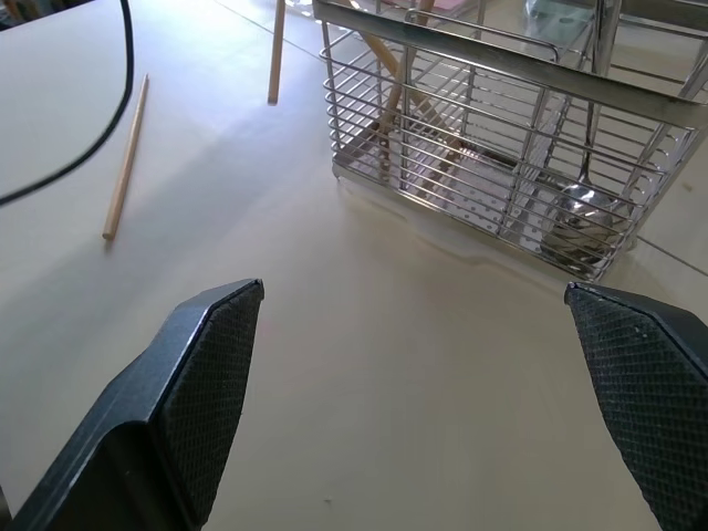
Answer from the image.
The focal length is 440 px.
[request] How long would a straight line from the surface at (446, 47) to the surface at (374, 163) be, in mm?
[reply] Roughly 152 millimeters in a straight line.
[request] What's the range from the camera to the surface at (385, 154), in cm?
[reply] The camera is 34.4 centimeters from the surface at (385, 154).
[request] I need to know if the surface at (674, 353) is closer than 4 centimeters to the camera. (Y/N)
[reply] N.
